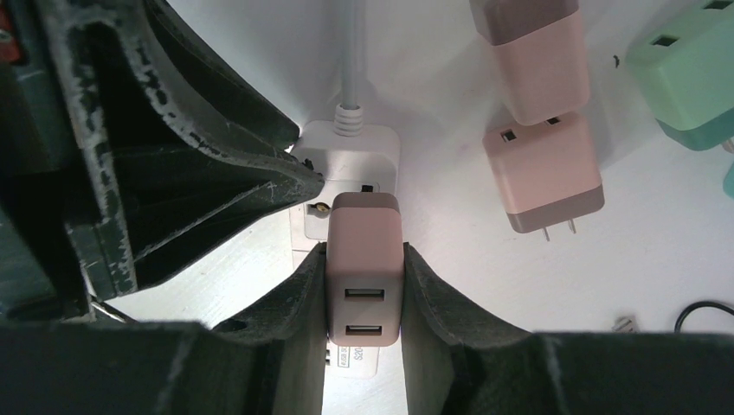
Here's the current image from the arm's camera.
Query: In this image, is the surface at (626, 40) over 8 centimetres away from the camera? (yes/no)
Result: Yes.
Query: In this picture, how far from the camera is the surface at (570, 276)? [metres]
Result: Looks like 0.218 metres.
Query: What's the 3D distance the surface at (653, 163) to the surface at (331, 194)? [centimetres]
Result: Estimated: 15.5 centimetres.
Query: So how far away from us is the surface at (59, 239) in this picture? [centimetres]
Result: I'd estimate 8.4 centimetres.
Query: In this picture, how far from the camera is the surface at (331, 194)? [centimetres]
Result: Its depth is about 16.5 centimetres.
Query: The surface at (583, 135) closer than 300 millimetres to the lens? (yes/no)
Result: Yes.
